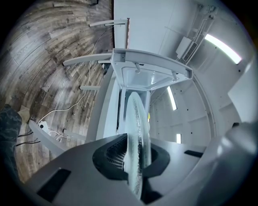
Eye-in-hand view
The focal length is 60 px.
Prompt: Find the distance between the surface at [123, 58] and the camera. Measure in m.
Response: 0.12 m

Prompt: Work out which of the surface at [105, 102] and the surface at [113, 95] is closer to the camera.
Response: the surface at [105, 102]

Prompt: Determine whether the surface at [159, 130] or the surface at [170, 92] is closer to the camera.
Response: the surface at [170, 92]

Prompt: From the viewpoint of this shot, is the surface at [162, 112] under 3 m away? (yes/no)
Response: no

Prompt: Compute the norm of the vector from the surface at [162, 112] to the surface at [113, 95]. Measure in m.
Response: 4.67 m

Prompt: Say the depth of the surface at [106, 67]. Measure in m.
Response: 1.55 m

